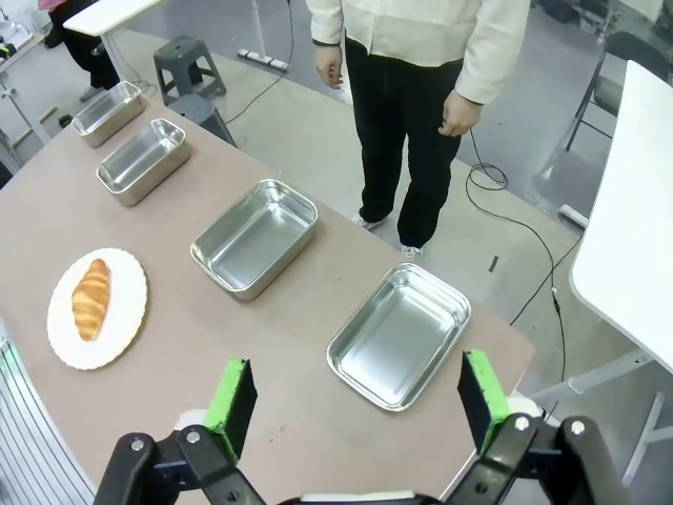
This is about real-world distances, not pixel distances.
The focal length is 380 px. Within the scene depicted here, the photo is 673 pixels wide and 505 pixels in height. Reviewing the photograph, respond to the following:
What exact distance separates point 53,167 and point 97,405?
632mm

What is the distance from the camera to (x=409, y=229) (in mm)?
1479

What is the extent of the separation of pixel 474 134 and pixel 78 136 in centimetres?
193.6

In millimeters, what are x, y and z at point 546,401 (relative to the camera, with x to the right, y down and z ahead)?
(663, 448, 1017)

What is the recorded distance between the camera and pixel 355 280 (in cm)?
56.9

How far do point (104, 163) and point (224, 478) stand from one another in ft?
2.548

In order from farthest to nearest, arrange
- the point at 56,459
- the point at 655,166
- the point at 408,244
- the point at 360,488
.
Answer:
1. the point at 408,244
2. the point at 655,166
3. the point at 56,459
4. the point at 360,488

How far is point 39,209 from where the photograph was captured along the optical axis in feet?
2.238

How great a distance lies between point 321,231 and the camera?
24.16 inches

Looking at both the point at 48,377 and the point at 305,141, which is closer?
the point at 48,377

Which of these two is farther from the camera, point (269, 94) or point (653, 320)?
point (269, 94)

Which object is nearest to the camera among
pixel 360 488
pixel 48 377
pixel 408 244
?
pixel 360 488

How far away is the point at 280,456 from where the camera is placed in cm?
45.0

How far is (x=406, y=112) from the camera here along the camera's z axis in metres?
0.958

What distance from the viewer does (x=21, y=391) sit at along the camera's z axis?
2.027ft

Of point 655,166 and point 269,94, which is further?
point 269,94

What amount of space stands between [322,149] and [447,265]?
917mm

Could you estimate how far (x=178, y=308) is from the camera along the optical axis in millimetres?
557

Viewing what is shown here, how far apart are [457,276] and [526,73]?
1.854 m

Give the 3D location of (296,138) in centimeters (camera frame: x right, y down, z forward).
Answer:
(-23.0, -68.0, 204.0)

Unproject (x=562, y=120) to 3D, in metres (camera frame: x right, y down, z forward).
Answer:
(1.472, -0.913, 2.061)

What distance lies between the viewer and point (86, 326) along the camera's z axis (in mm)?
511

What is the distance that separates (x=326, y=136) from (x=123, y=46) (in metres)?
2.718
